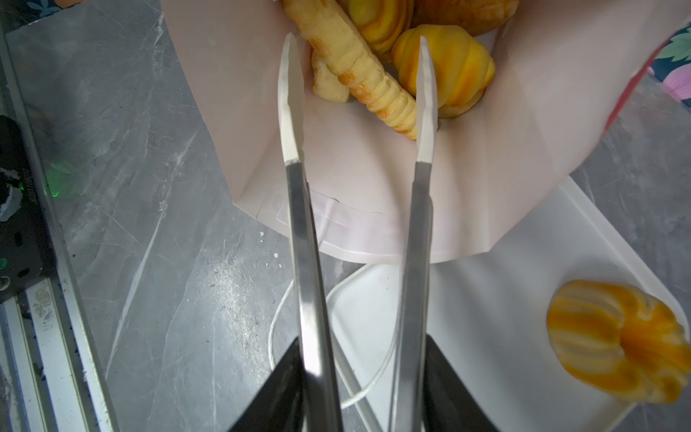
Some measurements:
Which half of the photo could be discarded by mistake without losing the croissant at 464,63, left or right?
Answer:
left
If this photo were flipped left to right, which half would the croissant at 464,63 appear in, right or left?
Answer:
left
